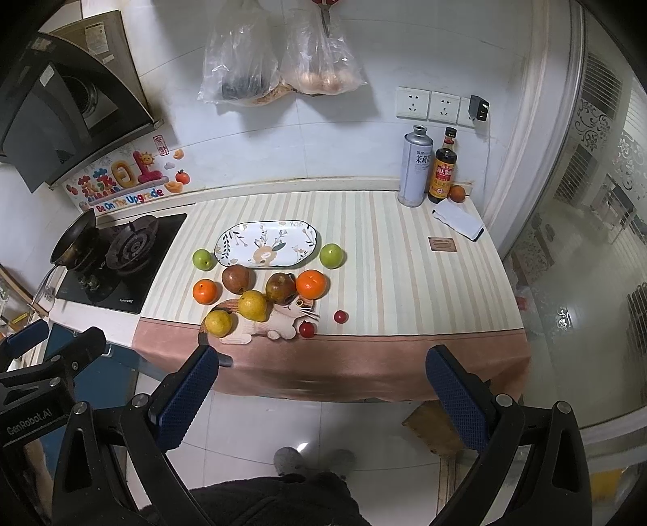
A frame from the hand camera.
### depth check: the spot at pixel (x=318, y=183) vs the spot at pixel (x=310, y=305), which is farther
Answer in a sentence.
The spot at pixel (x=318, y=183) is the more distant one.

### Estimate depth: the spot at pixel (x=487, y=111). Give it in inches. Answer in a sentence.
The depth is 17.3 in.

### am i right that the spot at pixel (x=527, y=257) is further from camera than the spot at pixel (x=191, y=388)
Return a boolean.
true

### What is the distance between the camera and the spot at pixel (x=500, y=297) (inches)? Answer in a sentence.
The spot at pixel (x=500, y=297) sits about 19.9 in away.

